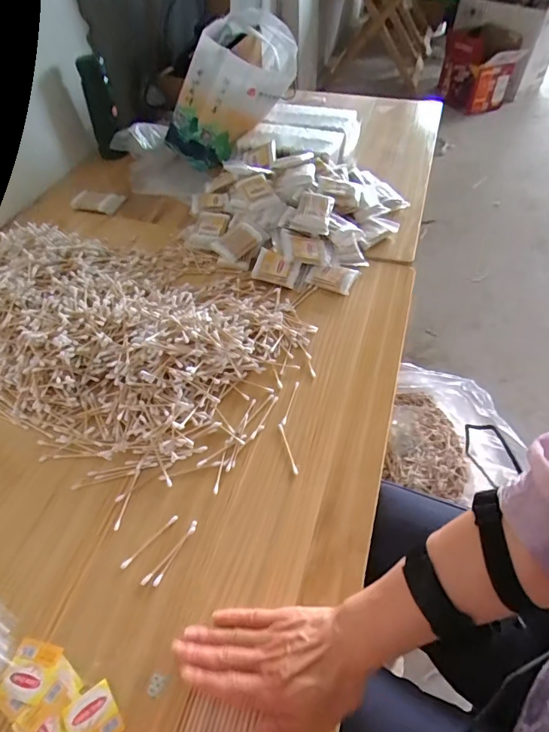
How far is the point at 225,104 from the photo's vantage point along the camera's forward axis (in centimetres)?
91.7

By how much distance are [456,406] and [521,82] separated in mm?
1719

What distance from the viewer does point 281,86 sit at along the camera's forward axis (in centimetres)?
94.4

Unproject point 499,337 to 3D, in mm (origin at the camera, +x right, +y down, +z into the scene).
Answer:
(769, -99, 1496)

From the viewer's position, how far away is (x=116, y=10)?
104.2cm

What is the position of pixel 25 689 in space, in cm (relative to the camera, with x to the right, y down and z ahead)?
(-22.5, 29.3, 39.8)

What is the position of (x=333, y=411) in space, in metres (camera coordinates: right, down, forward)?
(0.082, 0.063, 0.608)

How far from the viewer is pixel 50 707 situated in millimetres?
390

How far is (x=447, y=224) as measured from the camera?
169.5 centimetres

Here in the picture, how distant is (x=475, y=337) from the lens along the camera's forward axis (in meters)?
1.490

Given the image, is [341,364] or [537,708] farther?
[341,364]

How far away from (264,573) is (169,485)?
5.94 inches

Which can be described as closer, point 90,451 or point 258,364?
point 90,451

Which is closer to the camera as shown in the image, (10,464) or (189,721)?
(189,721)

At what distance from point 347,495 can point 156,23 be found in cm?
119.6

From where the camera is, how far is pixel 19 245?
76.3 centimetres

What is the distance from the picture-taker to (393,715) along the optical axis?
39.0cm

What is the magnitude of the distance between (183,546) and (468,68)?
2.497 meters

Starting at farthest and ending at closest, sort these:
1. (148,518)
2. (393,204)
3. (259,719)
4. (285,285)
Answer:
(393,204)
(285,285)
(148,518)
(259,719)

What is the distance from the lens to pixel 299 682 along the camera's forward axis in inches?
14.12

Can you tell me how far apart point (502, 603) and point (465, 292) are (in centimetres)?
140.4

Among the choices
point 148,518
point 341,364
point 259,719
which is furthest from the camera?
point 341,364

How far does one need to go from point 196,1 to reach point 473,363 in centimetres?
135.4
